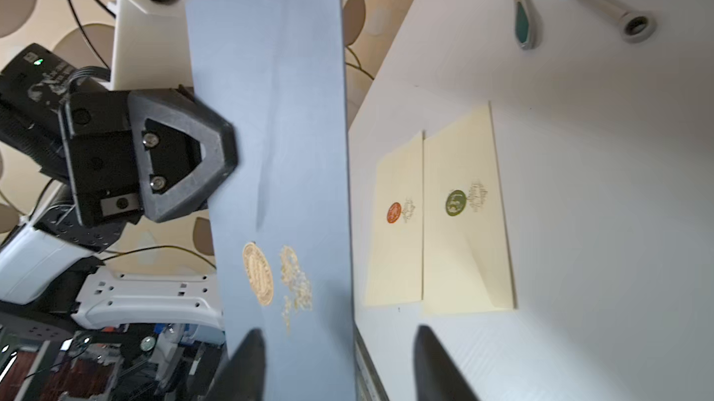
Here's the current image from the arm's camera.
- what length is the envelope @ (465, 275)
Reply in plain English.
- Around 21.3 cm, longest side.
- Guess how far the round gold seal is from the lens. Reply in plain English.
- Roughly 15.7 cm.
